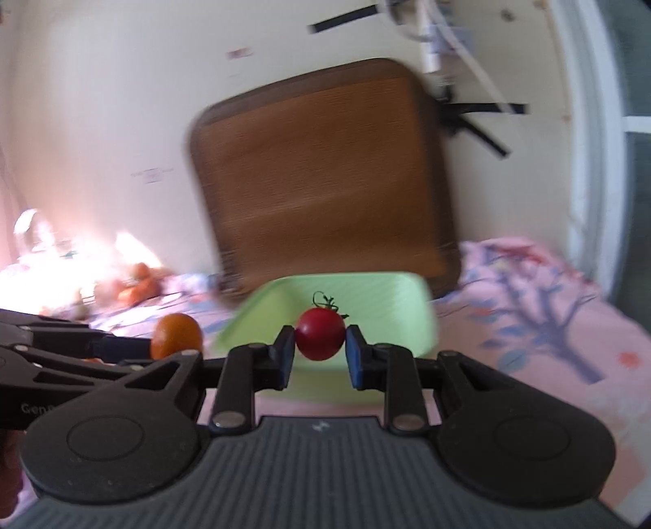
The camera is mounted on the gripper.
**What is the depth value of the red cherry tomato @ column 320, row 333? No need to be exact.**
133 millimetres

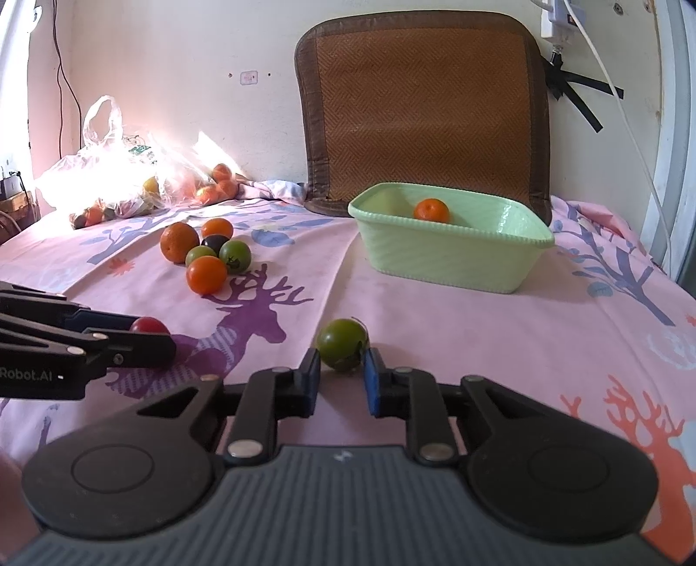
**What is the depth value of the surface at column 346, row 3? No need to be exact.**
376 millimetres

